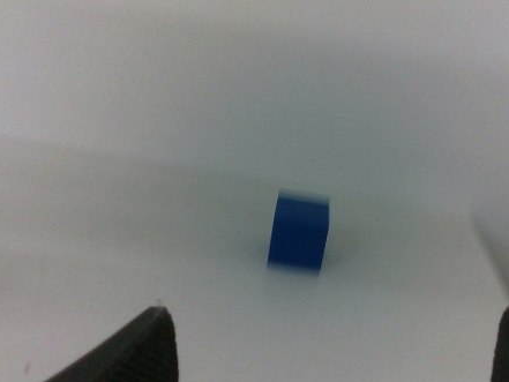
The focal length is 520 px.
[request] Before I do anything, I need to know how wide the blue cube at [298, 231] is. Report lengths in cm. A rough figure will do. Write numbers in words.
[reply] Five centimetres.
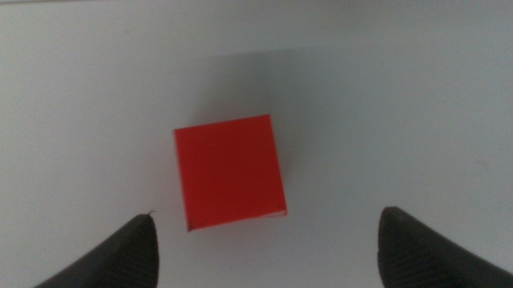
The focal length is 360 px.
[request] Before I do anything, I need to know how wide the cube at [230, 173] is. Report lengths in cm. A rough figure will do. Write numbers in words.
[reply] Five centimetres.
